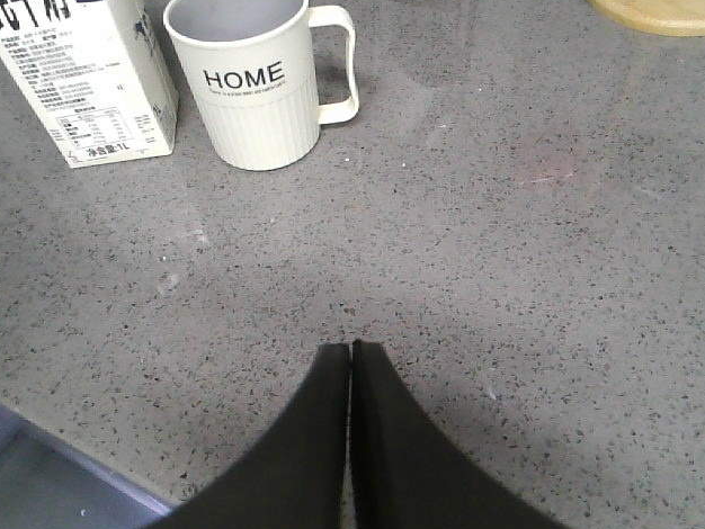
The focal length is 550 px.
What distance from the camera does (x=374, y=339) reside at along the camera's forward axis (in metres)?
0.290

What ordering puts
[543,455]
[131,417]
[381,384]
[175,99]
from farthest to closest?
[175,99], [131,417], [543,455], [381,384]

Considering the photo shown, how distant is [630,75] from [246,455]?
1.408 ft

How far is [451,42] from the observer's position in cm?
44.6

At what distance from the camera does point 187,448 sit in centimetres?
26.3

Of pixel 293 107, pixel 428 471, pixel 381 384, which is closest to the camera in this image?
pixel 428 471

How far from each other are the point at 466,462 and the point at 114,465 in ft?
0.774

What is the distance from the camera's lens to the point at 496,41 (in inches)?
17.46

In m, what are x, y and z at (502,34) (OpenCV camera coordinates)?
(0.122, -0.187, 0.448)

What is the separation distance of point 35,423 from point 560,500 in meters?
0.247

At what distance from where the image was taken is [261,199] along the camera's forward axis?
1.165ft

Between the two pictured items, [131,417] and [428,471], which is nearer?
[428,471]

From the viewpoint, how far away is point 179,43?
0.301 metres

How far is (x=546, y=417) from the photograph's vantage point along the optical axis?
0.260 metres

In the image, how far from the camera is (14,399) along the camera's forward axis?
286 mm

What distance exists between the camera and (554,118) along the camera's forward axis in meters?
0.383

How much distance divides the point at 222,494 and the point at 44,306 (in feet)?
0.983

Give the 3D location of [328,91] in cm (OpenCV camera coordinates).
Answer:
(-1.8, -13.1, 41.9)

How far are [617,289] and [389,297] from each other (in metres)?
0.121

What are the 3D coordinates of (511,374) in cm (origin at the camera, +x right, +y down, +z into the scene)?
(7.8, 5.3, 27.3)

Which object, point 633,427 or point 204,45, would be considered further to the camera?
point 204,45

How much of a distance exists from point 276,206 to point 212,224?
4.1 cm

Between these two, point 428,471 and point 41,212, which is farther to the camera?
point 41,212
